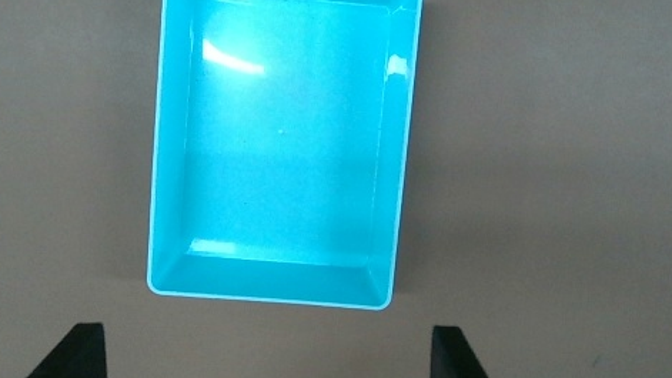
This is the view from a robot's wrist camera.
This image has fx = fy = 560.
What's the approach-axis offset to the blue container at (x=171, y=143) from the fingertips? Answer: Around 0.42 m
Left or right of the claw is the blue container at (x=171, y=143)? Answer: Left
